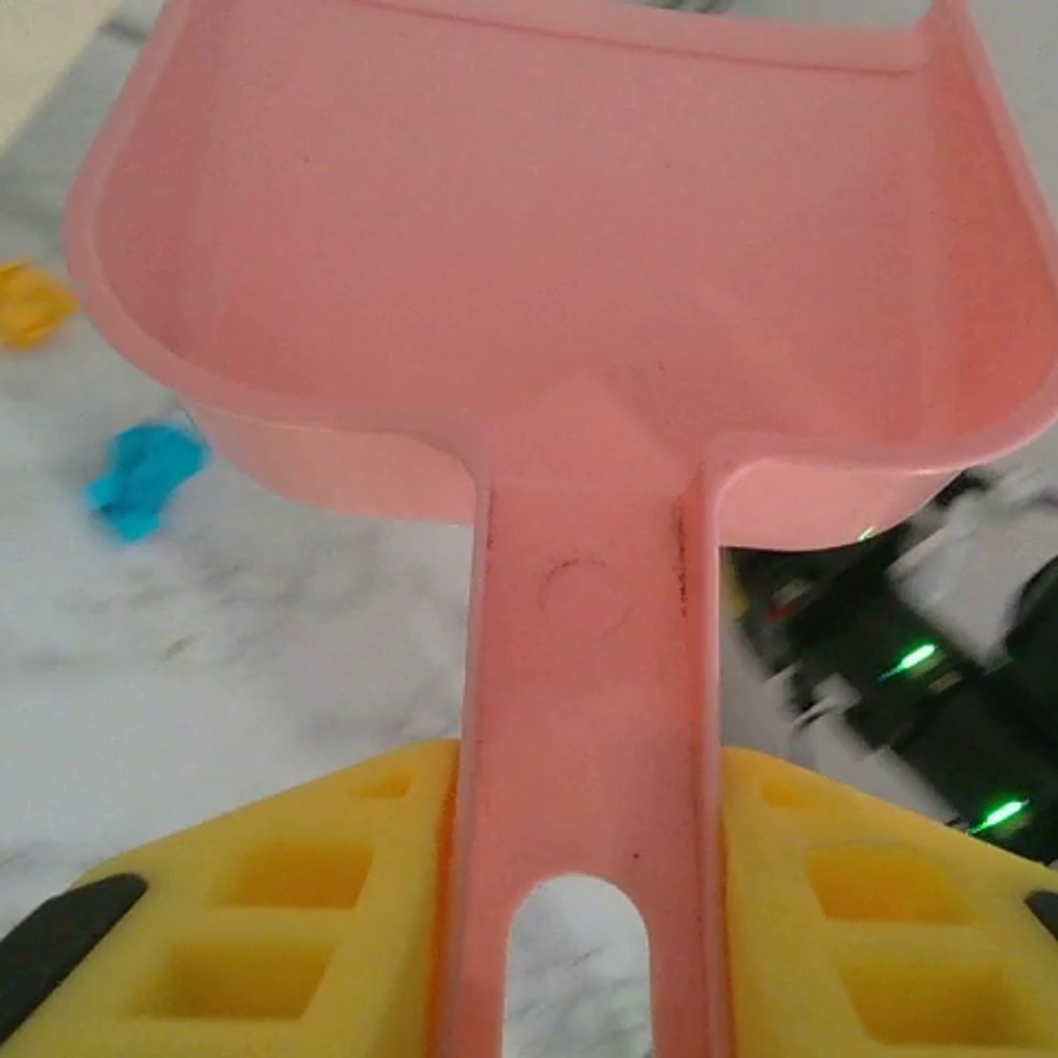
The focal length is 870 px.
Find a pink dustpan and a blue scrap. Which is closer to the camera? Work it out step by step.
Pink dustpan: at (633, 287), depth ~ 14.7 cm
Blue scrap: at (153, 457), depth ~ 39.4 cm
Comparison: 14.7 < 39.4
Closer: pink dustpan
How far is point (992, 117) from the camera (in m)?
0.139
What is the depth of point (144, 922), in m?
0.061
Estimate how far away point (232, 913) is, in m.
0.062
